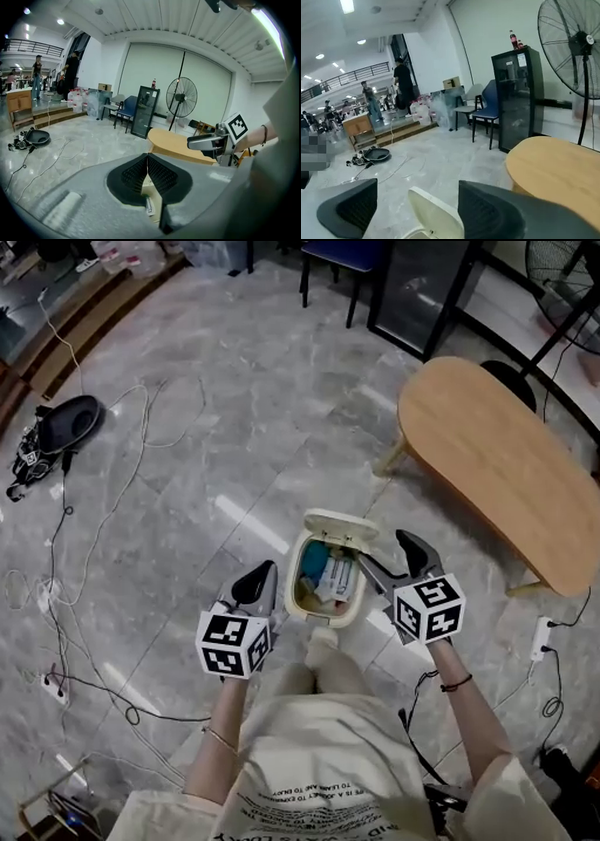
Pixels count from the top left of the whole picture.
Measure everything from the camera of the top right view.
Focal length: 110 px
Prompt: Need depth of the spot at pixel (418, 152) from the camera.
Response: 155.9 centimeters

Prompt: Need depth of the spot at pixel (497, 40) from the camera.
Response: 156.5 centimeters

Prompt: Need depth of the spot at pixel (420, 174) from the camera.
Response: 108.8 centimeters

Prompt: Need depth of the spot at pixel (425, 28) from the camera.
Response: 238.0 centimeters

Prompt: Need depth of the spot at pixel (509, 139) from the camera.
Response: 121.0 centimeters

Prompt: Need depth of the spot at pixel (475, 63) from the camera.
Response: 208.1 centimeters

